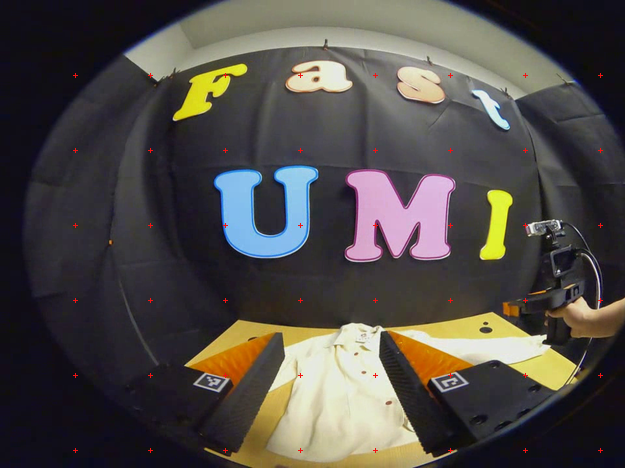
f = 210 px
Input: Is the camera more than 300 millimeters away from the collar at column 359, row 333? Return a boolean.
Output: True
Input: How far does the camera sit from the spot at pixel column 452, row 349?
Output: Around 441 millimeters.
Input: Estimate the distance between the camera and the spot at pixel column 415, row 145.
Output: Around 545 millimeters.
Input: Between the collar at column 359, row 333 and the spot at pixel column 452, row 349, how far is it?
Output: Around 347 millimeters.
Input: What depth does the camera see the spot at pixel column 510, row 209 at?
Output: Around 527 millimeters.
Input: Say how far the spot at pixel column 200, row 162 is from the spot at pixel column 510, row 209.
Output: Around 1194 millimeters.
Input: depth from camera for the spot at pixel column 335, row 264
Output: Around 658 millimeters.
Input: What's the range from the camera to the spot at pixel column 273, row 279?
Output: Around 703 millimeters.
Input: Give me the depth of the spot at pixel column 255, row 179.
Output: Around 627 millimeters.
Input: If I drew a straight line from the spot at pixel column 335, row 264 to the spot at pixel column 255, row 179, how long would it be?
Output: Around 401 millimeters.
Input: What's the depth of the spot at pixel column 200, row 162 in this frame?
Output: Around 641 millimeters.
